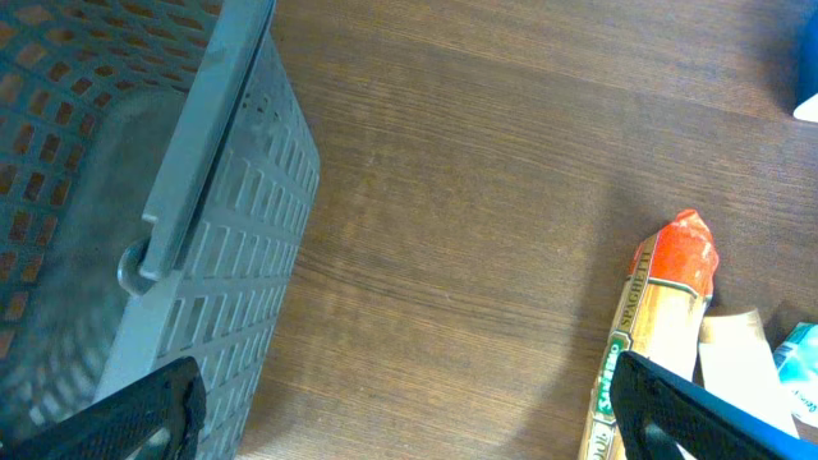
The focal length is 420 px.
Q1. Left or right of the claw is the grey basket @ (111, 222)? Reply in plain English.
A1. My answer: left.

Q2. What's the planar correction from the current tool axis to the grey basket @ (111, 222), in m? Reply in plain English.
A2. Move the gripper 0.298 metres to the left and 0.100 metres down.

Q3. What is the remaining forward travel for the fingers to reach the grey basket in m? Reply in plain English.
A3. The grey basket: 0.299 metres.

